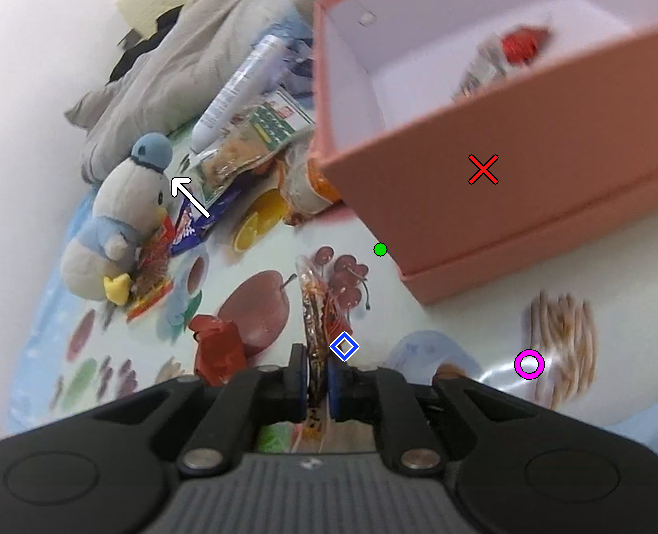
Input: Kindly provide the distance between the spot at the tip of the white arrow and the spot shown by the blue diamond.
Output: 497 millimetres
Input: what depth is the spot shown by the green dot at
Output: 267 millimetres
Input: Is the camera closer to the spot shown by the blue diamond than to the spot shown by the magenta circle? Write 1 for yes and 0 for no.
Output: 0
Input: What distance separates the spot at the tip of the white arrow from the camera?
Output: 594 millimetres
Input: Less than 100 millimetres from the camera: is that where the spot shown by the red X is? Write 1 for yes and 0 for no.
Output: 0
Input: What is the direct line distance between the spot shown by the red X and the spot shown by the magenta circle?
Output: 101 millimetres
